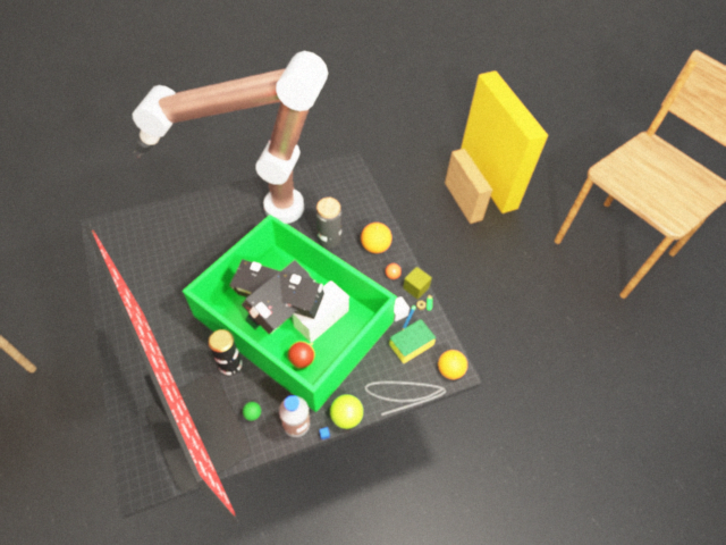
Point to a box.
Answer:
(271, 300)

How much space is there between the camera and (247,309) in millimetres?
1237

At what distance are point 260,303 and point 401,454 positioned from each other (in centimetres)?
107.3

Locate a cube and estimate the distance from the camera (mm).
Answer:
[416, 283], 1402 mm

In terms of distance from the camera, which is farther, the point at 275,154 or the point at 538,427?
the point at 538,427

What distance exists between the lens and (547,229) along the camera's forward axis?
2.652 meters

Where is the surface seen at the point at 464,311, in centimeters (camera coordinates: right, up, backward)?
(44.0, -16.9, -238.3)

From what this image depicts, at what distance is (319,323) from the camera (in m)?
1.312

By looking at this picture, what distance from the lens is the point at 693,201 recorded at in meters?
2.164

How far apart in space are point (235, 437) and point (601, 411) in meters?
1.549

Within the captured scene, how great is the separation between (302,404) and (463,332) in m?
1.296

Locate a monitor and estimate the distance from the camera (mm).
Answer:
(197, 400), 1253 mm

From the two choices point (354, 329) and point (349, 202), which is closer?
point (354, 329)

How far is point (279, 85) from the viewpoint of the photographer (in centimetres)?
116.6

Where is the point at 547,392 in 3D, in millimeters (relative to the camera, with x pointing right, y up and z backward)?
(733, -476, -2190)

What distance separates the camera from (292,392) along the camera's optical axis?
1.272m

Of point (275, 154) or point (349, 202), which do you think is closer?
point (275, 154)

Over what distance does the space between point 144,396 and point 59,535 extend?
0.981m

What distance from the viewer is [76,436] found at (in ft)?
6.662

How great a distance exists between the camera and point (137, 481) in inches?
45.66
